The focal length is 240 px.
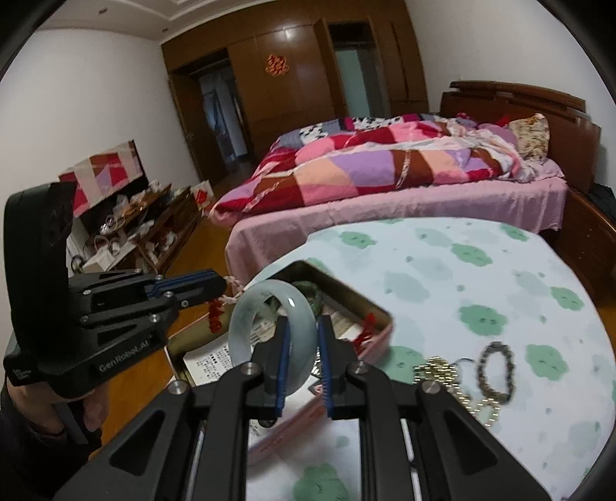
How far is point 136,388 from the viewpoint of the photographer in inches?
33.49

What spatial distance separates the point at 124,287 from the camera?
0.450 ft

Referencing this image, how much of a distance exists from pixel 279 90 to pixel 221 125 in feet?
5.616

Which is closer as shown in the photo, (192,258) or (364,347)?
(364,347)

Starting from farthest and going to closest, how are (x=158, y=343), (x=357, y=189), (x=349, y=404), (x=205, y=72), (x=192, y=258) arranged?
(x=205, y=72) → (x=192, y=258) → (x=357, y=189) → (x=158, y=343) → (x=349, y=404)

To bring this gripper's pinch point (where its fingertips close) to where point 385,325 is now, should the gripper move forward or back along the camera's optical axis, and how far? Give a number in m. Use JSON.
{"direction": "forward", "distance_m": 0.087}

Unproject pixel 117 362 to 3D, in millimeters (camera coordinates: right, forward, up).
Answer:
(-91, 83, -49)

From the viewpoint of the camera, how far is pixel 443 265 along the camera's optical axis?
29.3 centimetres

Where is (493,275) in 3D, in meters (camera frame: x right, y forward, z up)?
(0.270, 0.248, -0.017)

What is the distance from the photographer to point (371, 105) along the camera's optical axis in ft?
10.079

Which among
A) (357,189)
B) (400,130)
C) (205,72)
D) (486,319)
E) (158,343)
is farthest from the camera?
(205,72)

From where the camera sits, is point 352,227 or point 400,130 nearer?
point 352,227

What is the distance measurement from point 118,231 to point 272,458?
1.629m

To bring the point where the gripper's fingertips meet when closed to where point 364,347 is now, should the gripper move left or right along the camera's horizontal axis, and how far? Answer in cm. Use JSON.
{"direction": "right", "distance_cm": 6.4}

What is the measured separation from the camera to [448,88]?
1.879 meters

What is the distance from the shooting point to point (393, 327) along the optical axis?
20.6 cm

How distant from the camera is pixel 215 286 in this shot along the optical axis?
0.547 ft

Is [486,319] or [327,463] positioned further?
[486,319]

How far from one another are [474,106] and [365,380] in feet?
8.478

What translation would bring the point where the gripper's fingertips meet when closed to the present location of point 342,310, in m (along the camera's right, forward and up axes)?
(0.050, 0.149, -0.020)

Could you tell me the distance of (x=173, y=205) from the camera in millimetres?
1824

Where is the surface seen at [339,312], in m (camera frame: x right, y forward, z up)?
(0.046, 0.277, -0.059)

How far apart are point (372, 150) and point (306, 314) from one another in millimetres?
1012

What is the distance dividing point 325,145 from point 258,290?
111.3 cm

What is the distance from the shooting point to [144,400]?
792 millimetres

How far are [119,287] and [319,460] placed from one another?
8.32 inches

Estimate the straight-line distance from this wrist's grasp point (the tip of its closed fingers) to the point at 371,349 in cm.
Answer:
9.2
